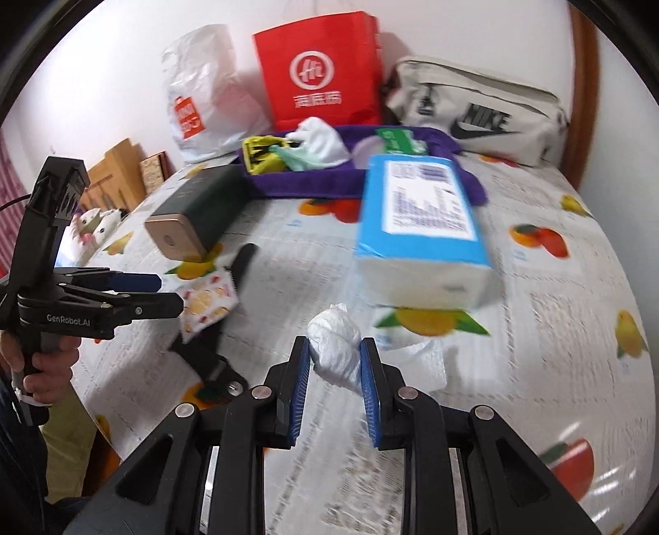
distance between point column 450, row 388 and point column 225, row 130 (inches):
23
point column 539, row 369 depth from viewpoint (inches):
5
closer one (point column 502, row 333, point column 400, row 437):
point column 400, row 437
